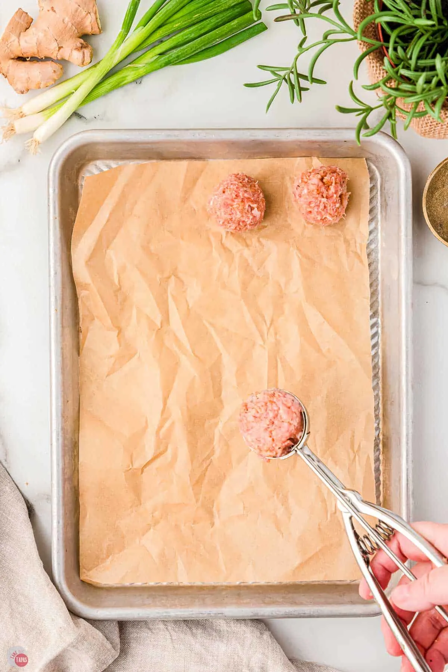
Estimate the camera's range to the aluminum baking sheet. Tell me briefly.

The aluminum baking sheet sits about 52.5 cm away.

What distance separates the raw meatball @ x=271, y=423 from the camera? Tell me briefly.

Roughly 46.0 cm.

What's the depth to the crinkled parchment paper? Tell me briefly.

51.5 cm.

